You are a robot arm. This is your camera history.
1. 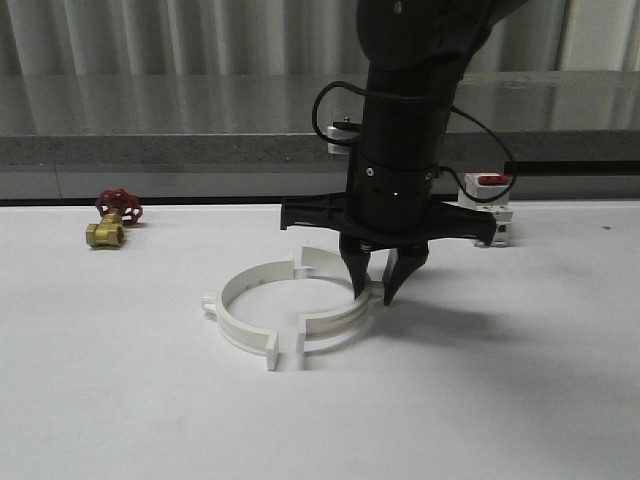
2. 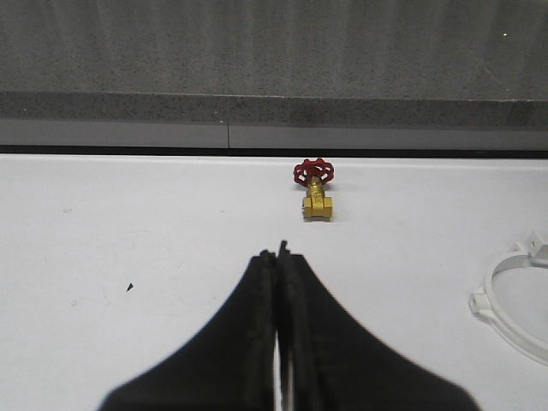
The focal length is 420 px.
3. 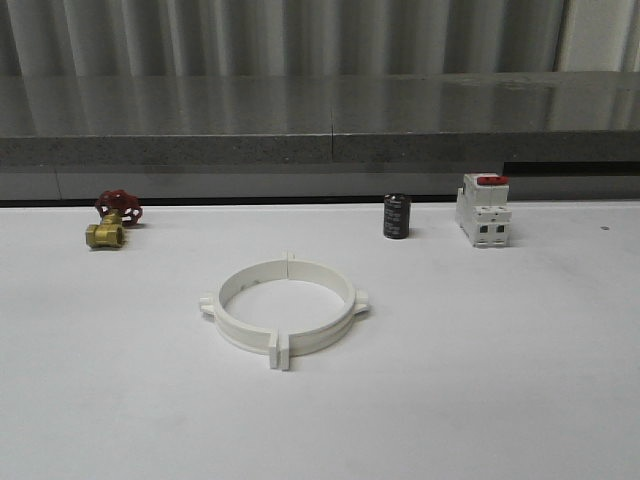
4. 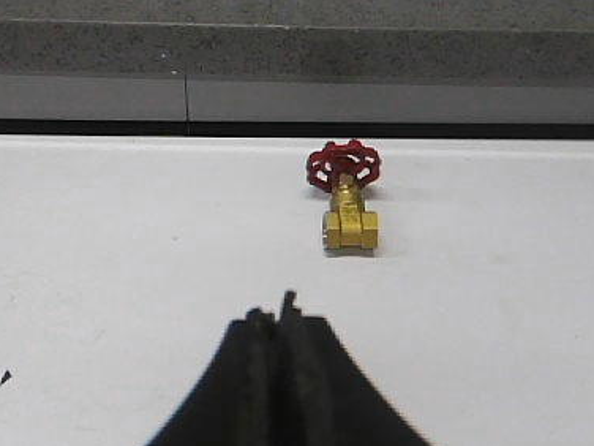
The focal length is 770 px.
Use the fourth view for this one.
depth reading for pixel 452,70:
0.559 meters
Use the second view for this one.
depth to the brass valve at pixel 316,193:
0.500 meters
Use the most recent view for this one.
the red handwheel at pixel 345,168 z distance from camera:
0.528 meters
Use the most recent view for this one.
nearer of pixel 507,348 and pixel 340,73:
pixel 507,348
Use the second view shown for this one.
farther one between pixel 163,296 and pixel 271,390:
pixel 163,296
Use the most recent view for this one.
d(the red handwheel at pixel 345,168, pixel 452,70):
0.112 meters
